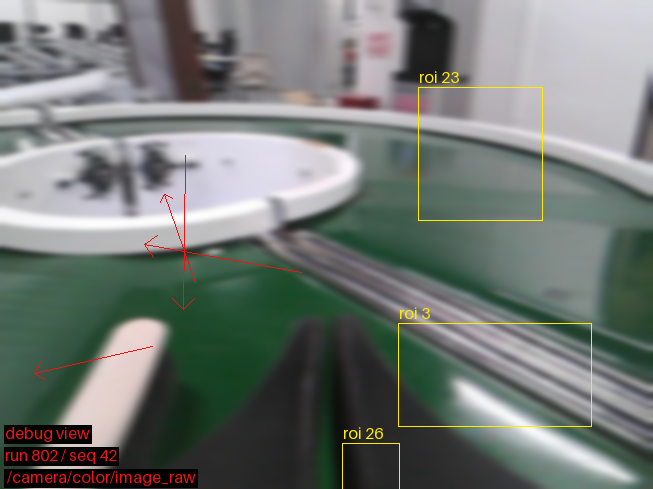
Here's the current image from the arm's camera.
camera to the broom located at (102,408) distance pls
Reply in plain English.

The broom located at (102,408) sits about 27.3 cm away.

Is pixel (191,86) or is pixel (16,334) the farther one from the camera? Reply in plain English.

Pixel (191,86) sits farther back.

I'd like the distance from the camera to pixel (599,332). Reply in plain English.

Depth: 46.2 cm.

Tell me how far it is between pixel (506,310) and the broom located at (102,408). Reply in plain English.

I get 37.1 cm.

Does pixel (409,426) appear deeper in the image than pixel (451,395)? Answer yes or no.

no

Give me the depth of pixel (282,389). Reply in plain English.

Maybe 9.1 cm.

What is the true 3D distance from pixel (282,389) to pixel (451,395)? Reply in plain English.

Approximately 31.4 cm.

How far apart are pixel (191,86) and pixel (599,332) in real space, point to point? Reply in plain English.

I'd say 184.3 cm.

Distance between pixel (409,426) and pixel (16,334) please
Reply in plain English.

Just about 46.2 cm.

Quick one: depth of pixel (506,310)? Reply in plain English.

Depth: 49.6 cm.

